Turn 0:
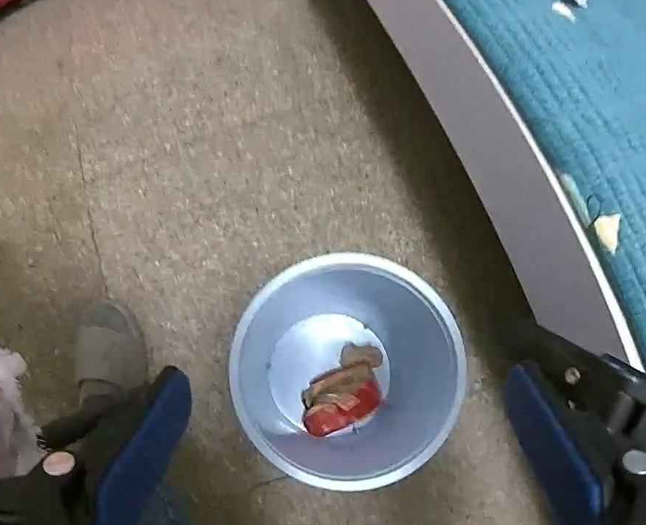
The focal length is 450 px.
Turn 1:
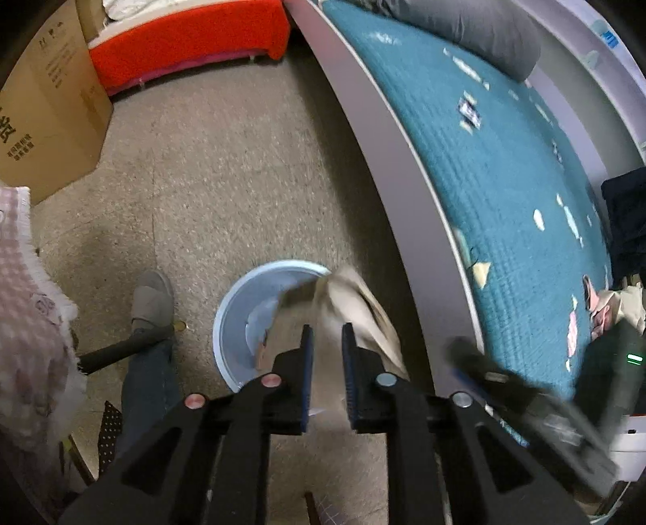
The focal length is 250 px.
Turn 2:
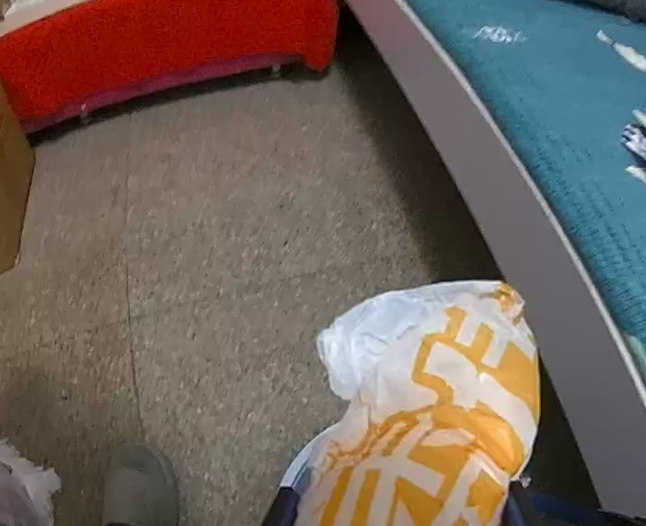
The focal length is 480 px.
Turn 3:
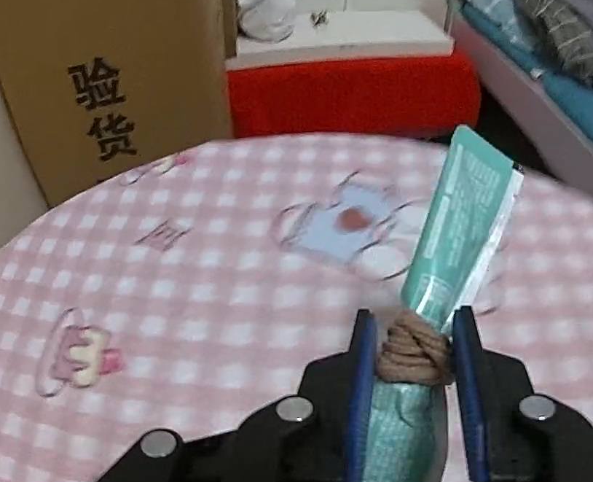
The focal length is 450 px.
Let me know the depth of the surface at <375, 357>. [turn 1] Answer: 0.090 metres
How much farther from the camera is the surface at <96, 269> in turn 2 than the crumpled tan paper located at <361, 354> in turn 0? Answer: 0.191 metres
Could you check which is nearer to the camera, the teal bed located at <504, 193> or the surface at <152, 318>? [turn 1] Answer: the teal bed located at <504, 193>
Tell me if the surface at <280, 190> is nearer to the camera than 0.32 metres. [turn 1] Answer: no
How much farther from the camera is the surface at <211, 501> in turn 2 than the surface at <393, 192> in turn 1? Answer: 0.246 metres
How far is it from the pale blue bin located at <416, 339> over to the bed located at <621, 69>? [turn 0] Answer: 0.415 metres
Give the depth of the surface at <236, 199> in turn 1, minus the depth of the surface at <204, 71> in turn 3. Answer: -0.133 metres
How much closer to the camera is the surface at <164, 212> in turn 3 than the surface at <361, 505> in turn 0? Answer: 0.363 metres
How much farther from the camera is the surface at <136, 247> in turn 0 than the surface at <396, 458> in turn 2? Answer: 0.629 metres
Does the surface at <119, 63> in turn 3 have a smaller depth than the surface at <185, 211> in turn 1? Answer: no
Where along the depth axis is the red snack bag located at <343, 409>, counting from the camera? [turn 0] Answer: 0.633 metres
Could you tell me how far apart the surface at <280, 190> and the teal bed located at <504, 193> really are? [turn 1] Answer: 0.574 metres
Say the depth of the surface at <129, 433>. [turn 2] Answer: 0.700 metres
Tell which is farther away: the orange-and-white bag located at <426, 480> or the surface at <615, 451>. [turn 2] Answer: the surface at <615, 451>
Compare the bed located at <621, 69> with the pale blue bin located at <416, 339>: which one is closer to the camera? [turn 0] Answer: the bed
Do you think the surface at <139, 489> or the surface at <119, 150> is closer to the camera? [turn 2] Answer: the surface at <139, 489>
